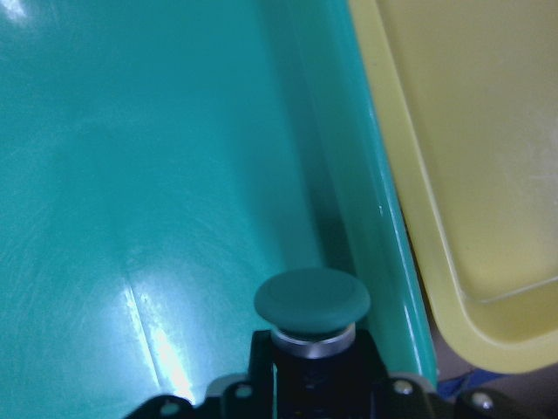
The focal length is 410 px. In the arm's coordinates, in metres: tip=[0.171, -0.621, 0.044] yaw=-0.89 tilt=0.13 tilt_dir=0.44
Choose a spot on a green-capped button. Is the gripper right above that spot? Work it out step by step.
Green-capped button: at (312, 302)
Spot straight below the gripper: (310, 355)
Error right in the picture ≈ -0.001 m
Error up in the picture ≈ 0.027 m
Picture right, in the arm's axes = (cos(yaw), sin(yaw)) = (cos(-0.89), sin(-0.89)) = (0.629, -0.777)
Picture up, in the arm's axes = (-sin(yaw), cos(yaw)) = (0.777, 0.629)
Move = error right × picture right + error up × picture up = -0.001 × (0.629, -0.777) + 0.027 × (0.777, 0.629) = (0.020, 0.018) m
Goal = tip + move = (0.171, -0.621) + (0.020, 0.018) = (0.191, -0.603) m
Distance to move = √(0.020² + 0.018²) = 0.027 m
Lined up (within 0.02 m)? 0.027 ≥ 0.02, so no
